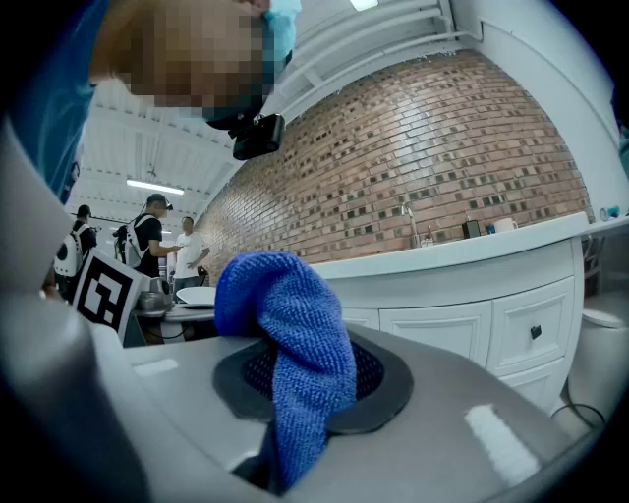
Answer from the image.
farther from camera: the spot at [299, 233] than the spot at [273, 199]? No
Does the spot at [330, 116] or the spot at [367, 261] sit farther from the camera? The spot at [330, 116]
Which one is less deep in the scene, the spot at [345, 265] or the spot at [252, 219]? The spot at [345, 265]
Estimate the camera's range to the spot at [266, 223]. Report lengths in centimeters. 145.3 cm
